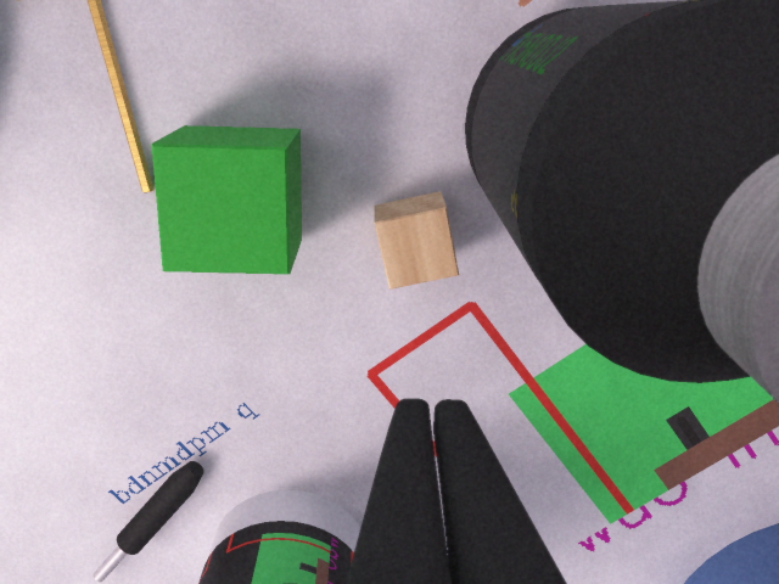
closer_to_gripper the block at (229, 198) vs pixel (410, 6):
block at (229, 198)
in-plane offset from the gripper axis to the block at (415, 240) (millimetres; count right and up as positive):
0, 12
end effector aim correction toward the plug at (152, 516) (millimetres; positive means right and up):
-78, -78
